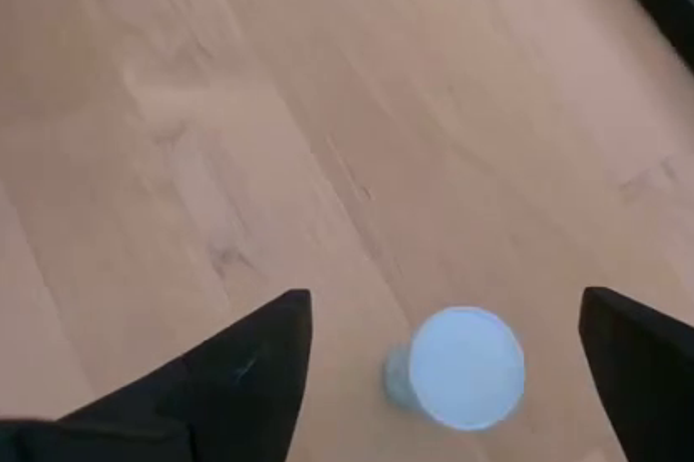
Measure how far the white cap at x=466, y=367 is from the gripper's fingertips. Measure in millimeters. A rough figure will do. 13 millimeters
